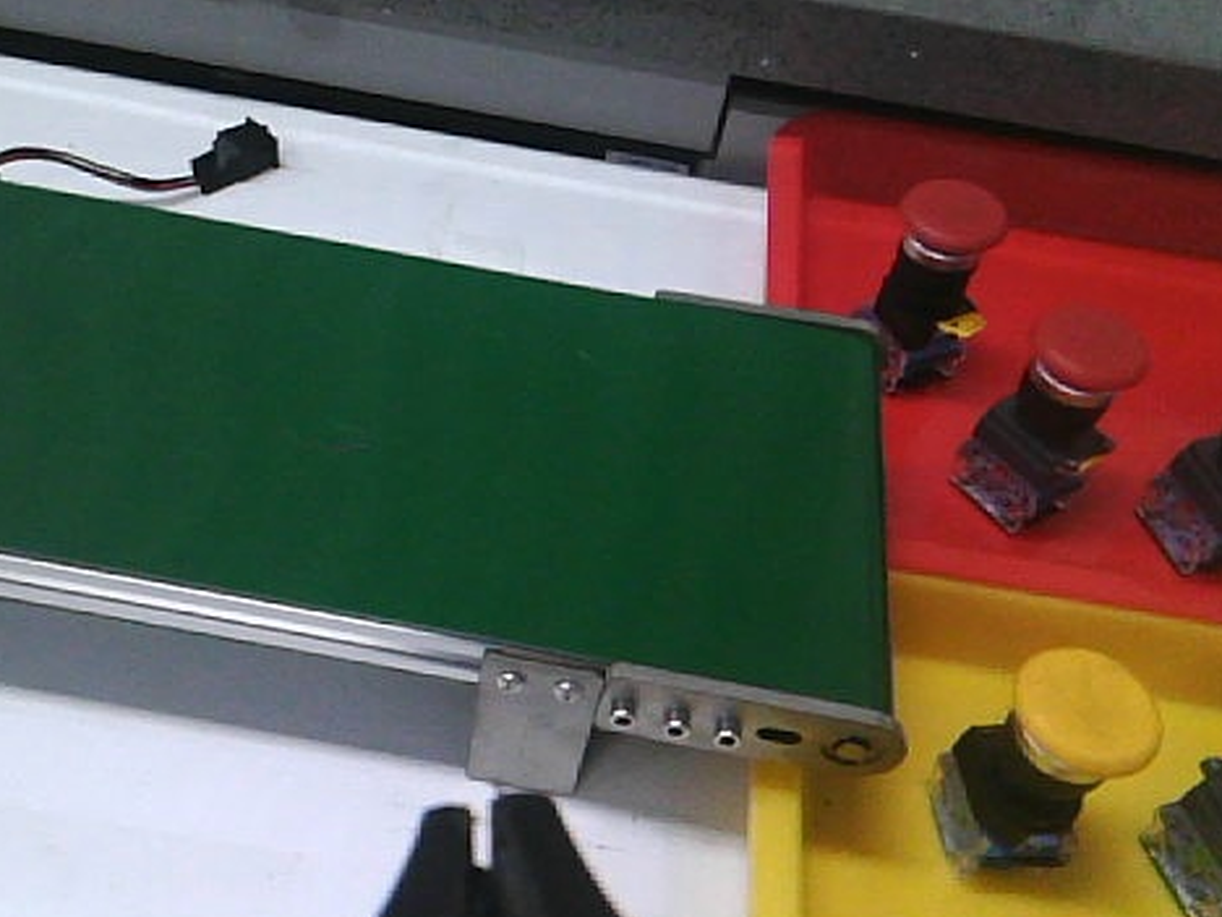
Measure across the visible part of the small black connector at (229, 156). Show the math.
Actual span: about 3.8 cm
Opposite edges: (194, 172), (274, 138)
Apparent span = sqrt((274 - 194)^2 + (172 - 138)^2) = 87 px
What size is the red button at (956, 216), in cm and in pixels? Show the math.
Actual span: about 3.6 cm
Opposite edges: (910, 194), (1001, 239)
Apparent span = sqrt((1001 - 910)^2 + (239 - 194)^2) = 102 px
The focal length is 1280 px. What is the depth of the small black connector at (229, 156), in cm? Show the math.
Distance = focal length * actual span / apparent span = 1280 * 3.8 / 87 = 55.9 cm
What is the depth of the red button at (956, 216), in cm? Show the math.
Distance = focal length * actual span / apparent span = 1280 * 3.6 / 102 = 45.2 cm
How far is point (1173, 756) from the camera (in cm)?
41.8
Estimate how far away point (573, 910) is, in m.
0.091
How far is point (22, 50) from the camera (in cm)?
61.1
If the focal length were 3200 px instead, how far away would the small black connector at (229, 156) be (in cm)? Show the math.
Distance = focal length * actual span / apparent span = 3200 * 3.8 / 87 = 139.8 cm
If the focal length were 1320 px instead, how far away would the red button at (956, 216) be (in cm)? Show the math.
Distance = focal length * actual span / apparent span = 1320 * 3.6 / 102 = 46.6 cm
